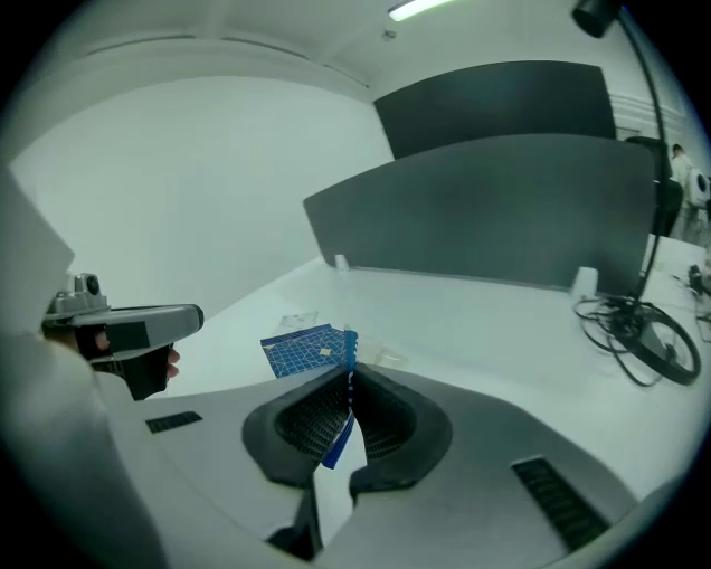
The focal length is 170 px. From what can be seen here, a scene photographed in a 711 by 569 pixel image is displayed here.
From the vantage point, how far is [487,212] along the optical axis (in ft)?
0.723

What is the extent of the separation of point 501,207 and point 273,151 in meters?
0.849

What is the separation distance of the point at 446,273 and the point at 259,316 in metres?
0.478

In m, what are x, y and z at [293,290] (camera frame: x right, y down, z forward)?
(-0.202, 0.019, 0.532)

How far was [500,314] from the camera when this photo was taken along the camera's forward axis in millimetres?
212

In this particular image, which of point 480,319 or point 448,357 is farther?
point 480,319

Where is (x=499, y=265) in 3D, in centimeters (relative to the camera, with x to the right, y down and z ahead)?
(25.8, -3.3, 24.9)

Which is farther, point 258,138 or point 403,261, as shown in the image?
point 258,138

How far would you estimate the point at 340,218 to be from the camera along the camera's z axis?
443 mm

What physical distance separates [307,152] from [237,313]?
78.6 centimetres

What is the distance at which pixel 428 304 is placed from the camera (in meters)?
0.289

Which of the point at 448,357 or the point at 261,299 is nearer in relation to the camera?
the point at 448,357

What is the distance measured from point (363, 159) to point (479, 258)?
3.210 ft

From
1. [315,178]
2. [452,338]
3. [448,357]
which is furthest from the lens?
[315,178]

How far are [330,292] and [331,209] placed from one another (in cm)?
23.1

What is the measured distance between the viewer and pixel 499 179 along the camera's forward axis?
0.182 m

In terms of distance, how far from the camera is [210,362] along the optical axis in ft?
0.949

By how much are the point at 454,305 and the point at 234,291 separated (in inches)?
29.15

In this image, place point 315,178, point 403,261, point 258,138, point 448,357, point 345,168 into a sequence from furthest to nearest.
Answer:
point 345,168
point 315,178
point 258,138
point 403,261
point 448,357

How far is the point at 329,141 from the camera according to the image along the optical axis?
73.6 centimetres

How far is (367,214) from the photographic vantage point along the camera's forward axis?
0.380 meters

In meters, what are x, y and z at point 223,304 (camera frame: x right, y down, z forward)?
(-0.527, 0.083, 0.570)

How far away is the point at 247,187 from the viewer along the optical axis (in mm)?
560
